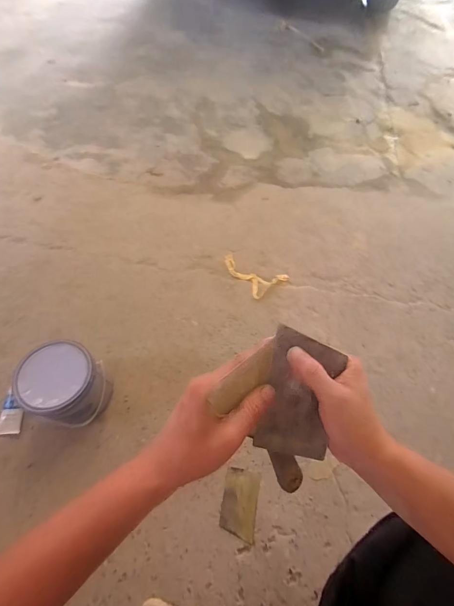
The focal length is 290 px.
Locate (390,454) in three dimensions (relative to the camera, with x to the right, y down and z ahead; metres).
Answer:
(0.138, 0.128, 0.244)

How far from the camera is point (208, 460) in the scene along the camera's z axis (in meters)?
0.257

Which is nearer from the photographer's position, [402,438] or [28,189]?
[402,438]

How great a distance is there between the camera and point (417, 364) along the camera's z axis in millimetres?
788

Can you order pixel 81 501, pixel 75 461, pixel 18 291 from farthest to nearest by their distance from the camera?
1. pixel 18 291
2. pixel 75 461
3. pixel 81 501

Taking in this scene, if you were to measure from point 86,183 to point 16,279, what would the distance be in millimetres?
474

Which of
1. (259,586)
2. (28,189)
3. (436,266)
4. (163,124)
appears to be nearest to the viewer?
(259,586)

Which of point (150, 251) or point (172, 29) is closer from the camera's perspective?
point (150, 251)

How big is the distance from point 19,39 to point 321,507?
263.1cm

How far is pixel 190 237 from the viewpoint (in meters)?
1.007

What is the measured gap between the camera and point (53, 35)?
173.1 centimetres

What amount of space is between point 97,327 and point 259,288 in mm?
485

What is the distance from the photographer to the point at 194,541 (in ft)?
1.950

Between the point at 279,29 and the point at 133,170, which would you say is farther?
the point at 279,29

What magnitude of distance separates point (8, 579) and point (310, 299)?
32.55 inches

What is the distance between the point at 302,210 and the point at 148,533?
3.381 feet

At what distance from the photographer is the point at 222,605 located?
0.553 m

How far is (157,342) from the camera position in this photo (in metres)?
0.802

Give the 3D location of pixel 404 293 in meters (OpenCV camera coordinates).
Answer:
(0.576, -0.030, 0.942)

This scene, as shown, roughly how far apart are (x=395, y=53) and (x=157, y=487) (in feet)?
8.091

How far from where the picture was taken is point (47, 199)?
1.098 metres

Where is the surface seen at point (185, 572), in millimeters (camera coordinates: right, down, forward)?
(-82, 536, 573)

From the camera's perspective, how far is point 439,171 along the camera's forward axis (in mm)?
1278
